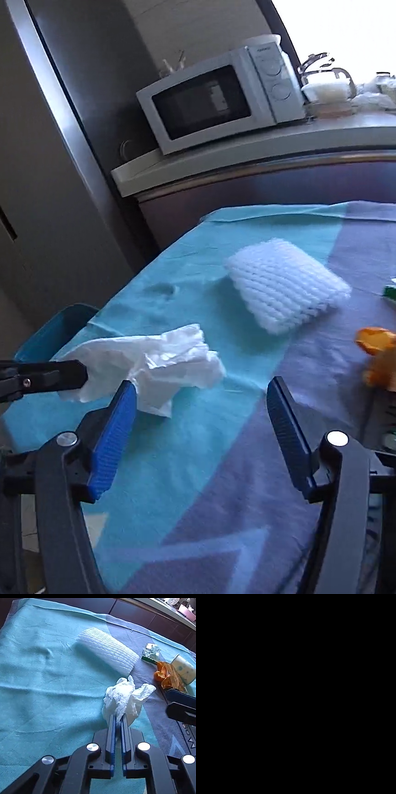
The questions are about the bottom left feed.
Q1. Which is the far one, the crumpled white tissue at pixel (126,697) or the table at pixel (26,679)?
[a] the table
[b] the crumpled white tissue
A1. a

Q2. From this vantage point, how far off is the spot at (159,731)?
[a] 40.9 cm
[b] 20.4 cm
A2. b

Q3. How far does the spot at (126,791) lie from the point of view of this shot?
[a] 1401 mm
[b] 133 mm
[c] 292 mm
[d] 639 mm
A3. b

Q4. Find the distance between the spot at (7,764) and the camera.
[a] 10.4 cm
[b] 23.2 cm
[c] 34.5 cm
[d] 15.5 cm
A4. a

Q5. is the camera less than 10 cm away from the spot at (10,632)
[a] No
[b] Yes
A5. a

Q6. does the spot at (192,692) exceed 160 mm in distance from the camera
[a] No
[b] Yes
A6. b

